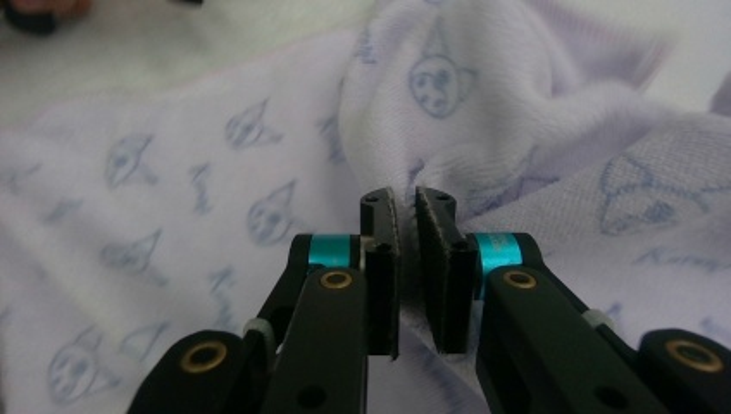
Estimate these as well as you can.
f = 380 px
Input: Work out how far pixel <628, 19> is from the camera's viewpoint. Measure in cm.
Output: Pixel <628, 19> sits about 19.0 centimetres away.
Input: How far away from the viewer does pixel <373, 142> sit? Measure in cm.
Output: About 13.3 centimetres.
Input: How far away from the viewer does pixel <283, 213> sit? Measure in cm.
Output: Estimated at 15.9 centimetres.
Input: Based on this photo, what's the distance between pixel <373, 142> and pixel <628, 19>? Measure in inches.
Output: 6.3 inches or so.
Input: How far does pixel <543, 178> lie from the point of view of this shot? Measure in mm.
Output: Its depth is about 120 millimetres.
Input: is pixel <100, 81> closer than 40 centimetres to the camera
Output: yes
